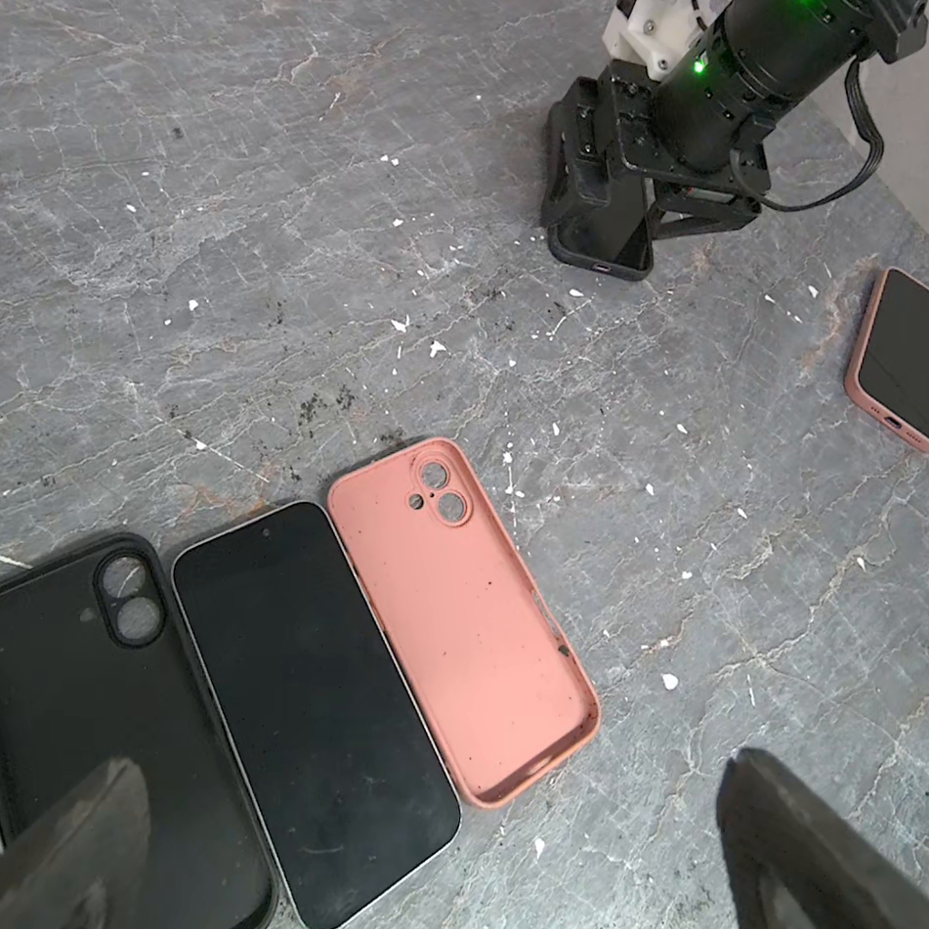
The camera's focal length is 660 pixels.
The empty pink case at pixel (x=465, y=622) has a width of 0.075 m.
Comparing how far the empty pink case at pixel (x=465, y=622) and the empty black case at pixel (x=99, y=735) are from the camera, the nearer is the empty black case.
